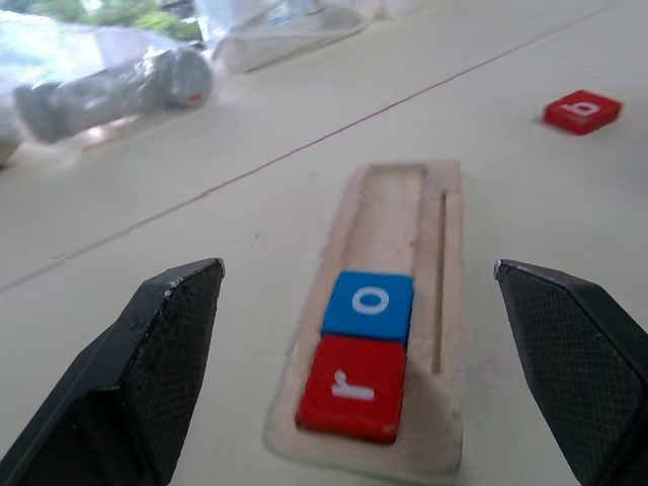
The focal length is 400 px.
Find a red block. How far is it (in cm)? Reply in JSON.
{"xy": [350, 389], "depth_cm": 13.3}
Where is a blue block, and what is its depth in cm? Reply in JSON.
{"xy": [370, 303], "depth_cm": 16.0}
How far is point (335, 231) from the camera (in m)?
0.202
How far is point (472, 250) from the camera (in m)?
0.176
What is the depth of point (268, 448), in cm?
12.7
